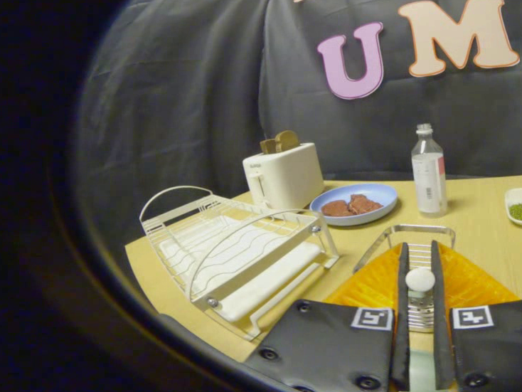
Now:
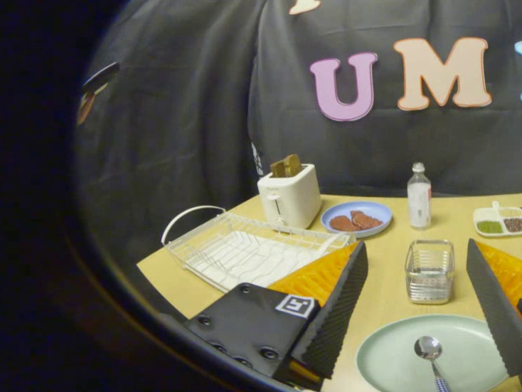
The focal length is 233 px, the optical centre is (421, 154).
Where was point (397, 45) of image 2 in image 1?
[402, 10]
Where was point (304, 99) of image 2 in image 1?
[313, 82]
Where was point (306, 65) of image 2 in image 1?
[314, 46]
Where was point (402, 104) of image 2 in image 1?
[414, 70]
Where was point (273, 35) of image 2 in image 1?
[280, 25]
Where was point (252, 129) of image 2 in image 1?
[264, 118]
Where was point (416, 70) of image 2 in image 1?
[426, 32]
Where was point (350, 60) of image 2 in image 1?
[356, 33]
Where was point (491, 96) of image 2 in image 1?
[517, 54]
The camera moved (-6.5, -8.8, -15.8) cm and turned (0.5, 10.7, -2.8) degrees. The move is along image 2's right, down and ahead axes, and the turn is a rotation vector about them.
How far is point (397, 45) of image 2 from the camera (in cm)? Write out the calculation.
Same point in image 1: (402, 10)
Lens distortion: too large to triangulate
Depth: about 82.6 cm
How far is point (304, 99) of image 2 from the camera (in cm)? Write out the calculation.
Same point in image 1: (313, 82)
Lens distortion: too large to triangulate
Depth: about 90.5 cm
